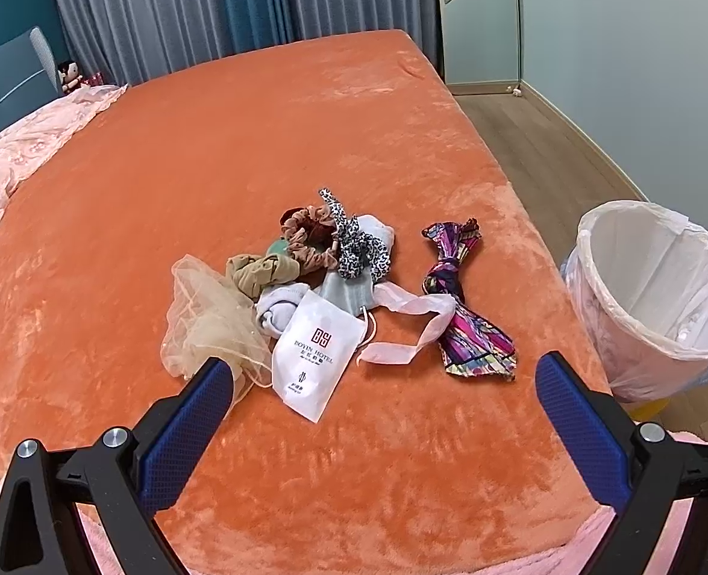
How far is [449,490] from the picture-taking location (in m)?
0.257

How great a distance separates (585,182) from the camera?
1236 mm

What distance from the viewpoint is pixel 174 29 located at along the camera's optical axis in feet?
5.245

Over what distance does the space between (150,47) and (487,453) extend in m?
2.487

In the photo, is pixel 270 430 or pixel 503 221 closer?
pixel 270 430

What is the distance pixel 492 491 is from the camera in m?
0.249

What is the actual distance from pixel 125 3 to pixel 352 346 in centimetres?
244.3

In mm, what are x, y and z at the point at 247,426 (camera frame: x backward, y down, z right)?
(-316, 129, -99)

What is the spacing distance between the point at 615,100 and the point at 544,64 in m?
0.645

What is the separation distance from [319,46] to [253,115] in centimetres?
68.9

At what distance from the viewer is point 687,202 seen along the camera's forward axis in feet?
2.657

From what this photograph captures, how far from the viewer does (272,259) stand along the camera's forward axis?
38.2 cm

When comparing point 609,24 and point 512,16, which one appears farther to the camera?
point 512,16

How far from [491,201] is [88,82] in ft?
8.216

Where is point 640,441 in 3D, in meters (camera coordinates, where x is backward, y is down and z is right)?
(-0.060, 0.037, 0.063)

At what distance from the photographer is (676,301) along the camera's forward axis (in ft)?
1.300

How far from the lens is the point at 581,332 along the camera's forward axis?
32.9cm

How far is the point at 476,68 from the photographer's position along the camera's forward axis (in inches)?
73.27

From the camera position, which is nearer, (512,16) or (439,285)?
(439,285)

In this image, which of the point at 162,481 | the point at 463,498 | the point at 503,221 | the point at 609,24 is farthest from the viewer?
the point at 609,24

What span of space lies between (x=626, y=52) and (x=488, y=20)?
1049 mm

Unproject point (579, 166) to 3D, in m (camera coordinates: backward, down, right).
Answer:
(-1.304, -0.497, 0.958)

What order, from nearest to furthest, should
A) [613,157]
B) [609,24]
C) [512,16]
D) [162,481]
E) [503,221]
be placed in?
[162,481] → [503,221] → [609,24] → [613,157] → [512,16]
